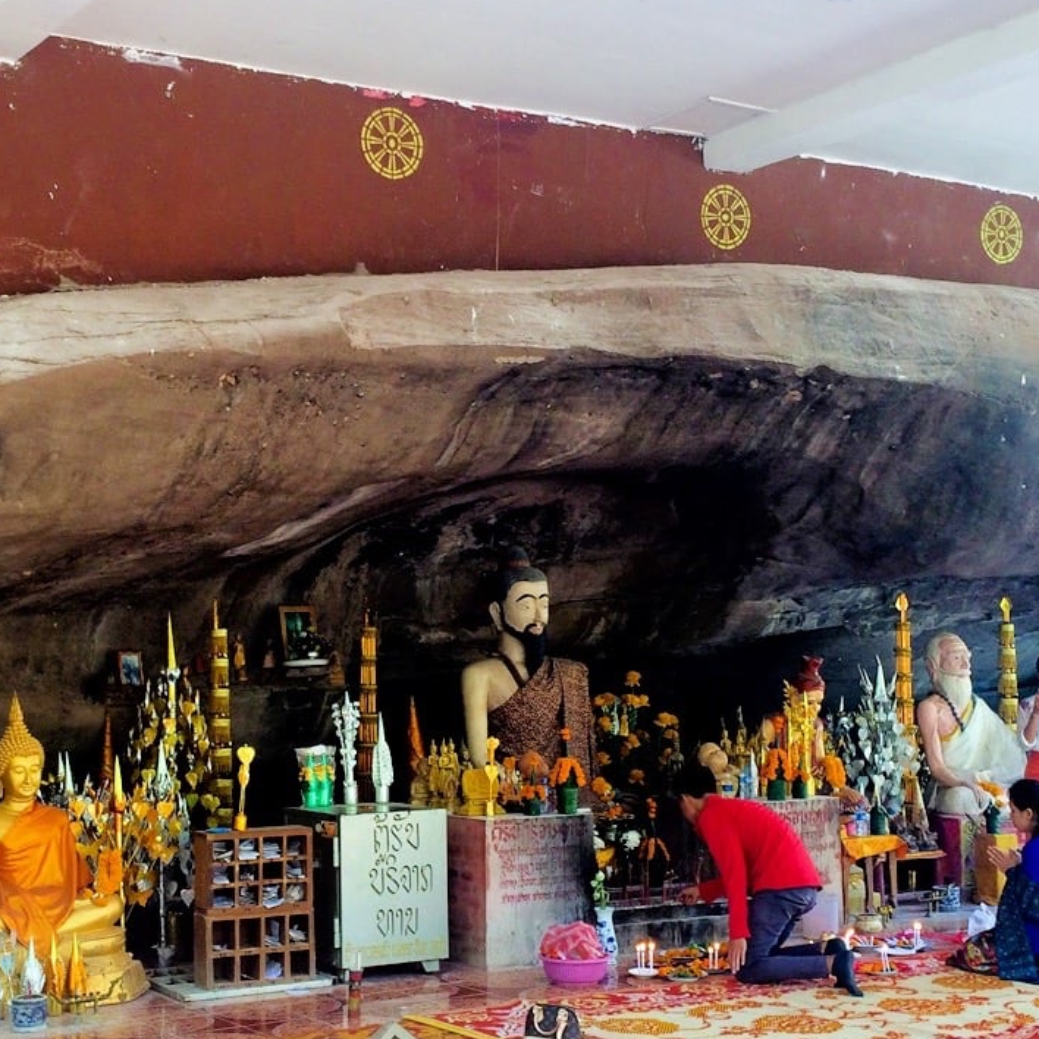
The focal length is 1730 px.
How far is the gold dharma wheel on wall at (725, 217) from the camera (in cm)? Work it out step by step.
Edges: (725, 182), (725, 252)
Actual size ≈ 35.1 cm
Size in pixels = 252 - 182 = 70 px
Depth = focal length × actual size / size in pixels = 1730 × 35.1 / 70 = 867.5 cm
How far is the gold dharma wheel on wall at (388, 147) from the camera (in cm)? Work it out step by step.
Edges: (392, 105), (392, 181)
Actual size ≈ 34.0 cm
Size in pixels = 181 - 105 = 76 px
Depth = focal length × actual size / size in pixels = 1730 × 34.0 / 76 = 773.9 cm
